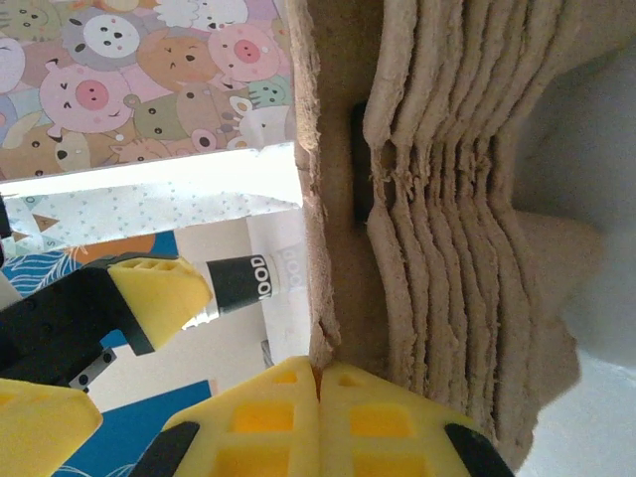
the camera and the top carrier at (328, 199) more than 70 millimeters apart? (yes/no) Yes
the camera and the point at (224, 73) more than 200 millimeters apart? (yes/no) Yes
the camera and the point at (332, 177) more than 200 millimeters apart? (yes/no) No
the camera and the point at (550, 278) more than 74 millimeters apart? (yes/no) Yes
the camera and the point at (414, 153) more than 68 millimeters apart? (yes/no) Yes
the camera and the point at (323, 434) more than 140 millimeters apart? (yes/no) No
